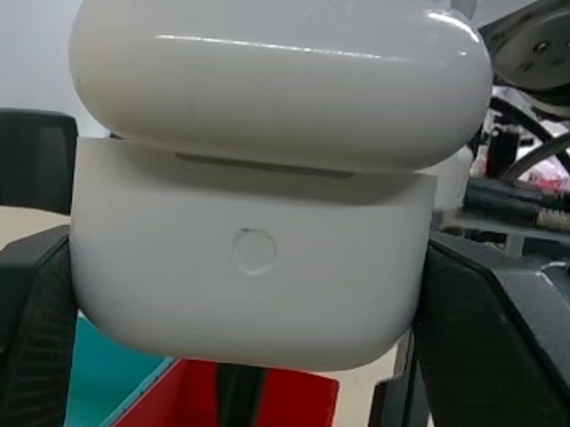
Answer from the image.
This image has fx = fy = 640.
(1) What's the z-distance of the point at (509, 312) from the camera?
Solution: About 7.4 cm.
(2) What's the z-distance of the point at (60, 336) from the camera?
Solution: About 8.2 cm.
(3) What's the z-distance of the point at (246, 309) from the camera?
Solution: About 8.7 cm.
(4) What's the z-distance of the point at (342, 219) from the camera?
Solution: About 8.7 cm.
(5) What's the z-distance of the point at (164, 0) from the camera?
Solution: About 7.5 cm.
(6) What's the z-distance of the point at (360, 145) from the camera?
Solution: About 7.9 cm.
